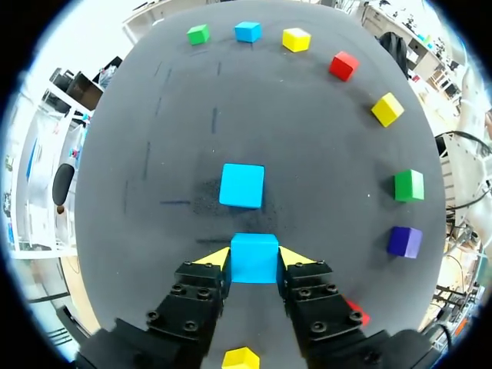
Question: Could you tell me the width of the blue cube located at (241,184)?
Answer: About 0.030 m across.

